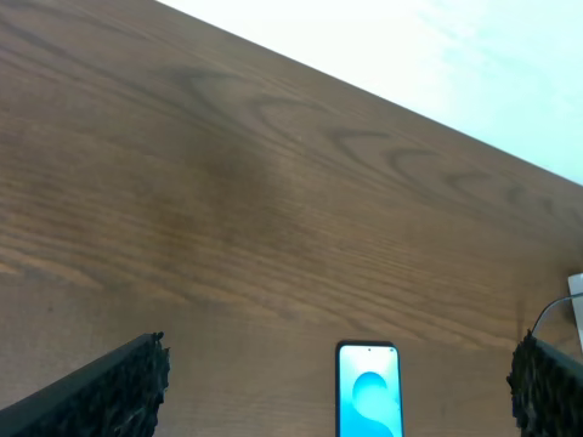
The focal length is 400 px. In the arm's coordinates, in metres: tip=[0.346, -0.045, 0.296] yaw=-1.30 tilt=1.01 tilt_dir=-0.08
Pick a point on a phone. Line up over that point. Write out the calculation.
Phone: pixel (368, 390)
Where the gripper would land: (173, 396)
Error right in the picture ~ 0.190 m
Error up in the picture ~ 0.011 m
Picture right, in the arm's axes = (cos(yaw), sin(yaw)) = (cos(-1.30), sin(-1.30)) = (0.267, -0.964)
Picture up, in the arm's axes = (-sin(yaw), cos(yaw)) = (0.964, 0.267)
Move = error right * picture right + error up * picture up = 0.190 * (0.267, -0.964) + 0.011 * (0.964, 0.267) = (0.061, -0.180) m
Goal = tip + move = (0.346, -0.045) + (0.061, -0.180) = (0.407, -0.225) m
Length of the move = sqrt(0.061**2 + (-0.180)**2) = 0.190 m
Already lined up (within 0.02 m)? 0.190 >= 0.02, so no
